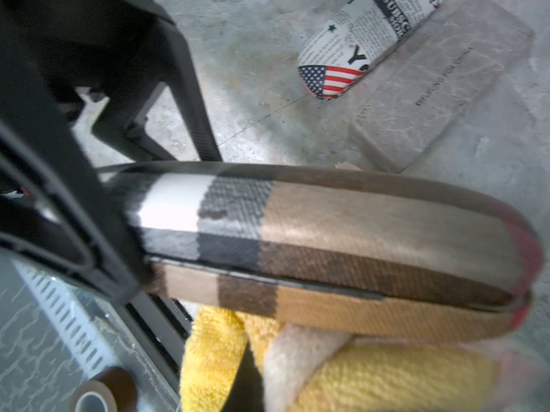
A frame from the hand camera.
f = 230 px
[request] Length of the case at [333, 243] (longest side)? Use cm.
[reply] 10.4 centimetres.
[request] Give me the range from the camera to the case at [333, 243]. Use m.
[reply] 0.054 metres.
